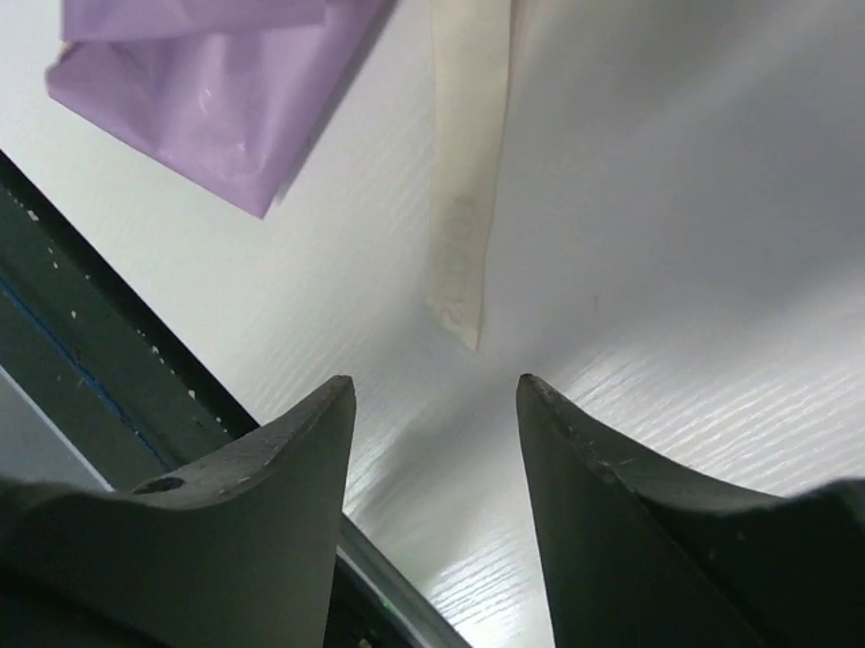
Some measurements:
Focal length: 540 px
What is the distance that the fingertips are from the lilac paper at [223, 107] (m)? Answer in JSON.
=> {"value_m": 0.129}
